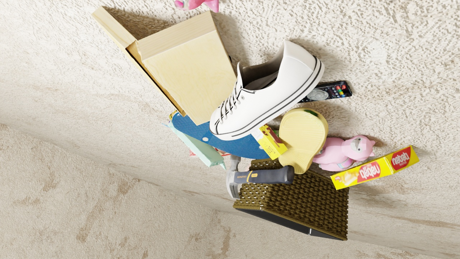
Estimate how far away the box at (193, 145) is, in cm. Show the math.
Edges: (171, 120), (216, 165)
Physical size across the line of sight ≈ 18.6 cm
Size in the image = √((216 − 171)² + (165 − 120)²) = 64 px
Focal length ≈ 330 px
Depth = focal length × physical size ÷ size in the image = 330 × 18.6 ÷ 64 = 95.9 cm
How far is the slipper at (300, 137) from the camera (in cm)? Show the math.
Edges: (302, 107), (302, 174)
Physical size across the line of sight ≈ 15.1 cm
Size in the image = 174 − 107 = 67 px
Depth = focal length × physical size ÷ size in the image = 330 × 15.1 ÷ 67 = 74.4 cm
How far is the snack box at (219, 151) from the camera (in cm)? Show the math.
Edges: (189, 153), (230, 153)
Physical size across the line of sight ≈ 14.0 cm
Size in the image = 230 − 189 = 41 px
Depth = focal length × physical size ÷ size in the image = 330 × 14.0 ÷ 41 = 112.7 cm
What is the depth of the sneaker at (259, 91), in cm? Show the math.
Edges: (209, 129), (318, 59)
Physical size across the line of sight ≈ 22.3 cm
Size in the image = √((318 − 209)² + (129 − 59)²) = 130 px
Depth = focal length × physical size ÷ size in the image = 330 × 22.3 ÷ 130 = 56.6 cm
